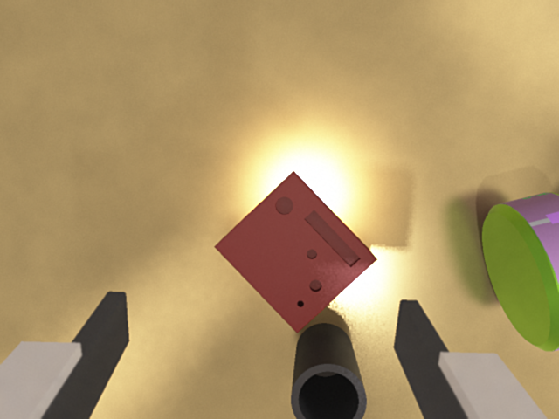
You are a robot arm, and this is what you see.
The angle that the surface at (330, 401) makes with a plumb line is 1°.
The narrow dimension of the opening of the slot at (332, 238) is 0.8 cm.
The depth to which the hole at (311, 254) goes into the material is 0.4 cm.
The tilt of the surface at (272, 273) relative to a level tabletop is 0°.
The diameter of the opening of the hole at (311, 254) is 0.6 cm.
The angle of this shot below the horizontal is 84°.
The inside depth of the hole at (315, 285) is 0.5 cm.
